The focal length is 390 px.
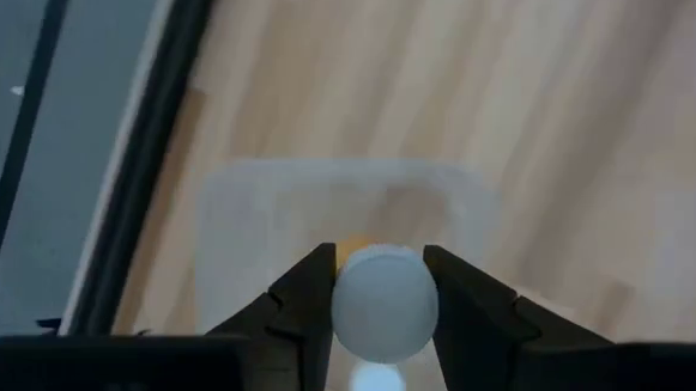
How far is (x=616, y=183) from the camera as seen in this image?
219mm

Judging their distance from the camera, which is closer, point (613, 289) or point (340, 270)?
point (340, 270)

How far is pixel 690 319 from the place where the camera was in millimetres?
218

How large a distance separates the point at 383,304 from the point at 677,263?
225 millimetres

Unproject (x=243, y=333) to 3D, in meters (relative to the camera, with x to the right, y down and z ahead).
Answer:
(-0.016, 0.021, 0.060)

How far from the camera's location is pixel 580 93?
8.63 inches

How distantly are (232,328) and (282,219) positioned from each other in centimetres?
18.7

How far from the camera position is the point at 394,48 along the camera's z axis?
0.23m

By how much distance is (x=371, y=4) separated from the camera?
0.763 feet

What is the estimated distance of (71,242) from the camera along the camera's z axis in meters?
0.32

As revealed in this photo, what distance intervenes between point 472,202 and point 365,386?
120 millimetres

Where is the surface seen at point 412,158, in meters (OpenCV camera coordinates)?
(0.039, -0.022, 0.234)

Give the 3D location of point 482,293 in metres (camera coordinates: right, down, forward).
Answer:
(0.026, 0.019, 0.075)

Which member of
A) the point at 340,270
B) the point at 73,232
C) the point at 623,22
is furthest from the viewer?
the point at 73,232

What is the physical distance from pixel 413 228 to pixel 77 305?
0.23 meters

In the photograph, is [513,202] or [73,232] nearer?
[513,202]

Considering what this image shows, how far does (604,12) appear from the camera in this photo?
0.22 m

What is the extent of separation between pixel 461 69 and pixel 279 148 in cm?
12.0

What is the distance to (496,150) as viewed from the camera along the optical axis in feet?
0.74

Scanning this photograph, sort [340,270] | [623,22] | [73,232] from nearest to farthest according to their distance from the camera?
[340,270] → [623,22] → [73,232]

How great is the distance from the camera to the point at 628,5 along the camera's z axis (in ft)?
0.70

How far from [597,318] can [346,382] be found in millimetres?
157
